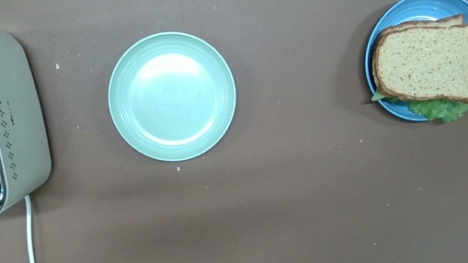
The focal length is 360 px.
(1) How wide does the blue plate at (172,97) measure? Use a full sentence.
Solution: To fit around the blue plate at (172,97), the fingers should spread 19.8 cm.
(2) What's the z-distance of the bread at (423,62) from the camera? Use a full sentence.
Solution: The distance between the lens and the bread at (423,62) is 54.3 cm.
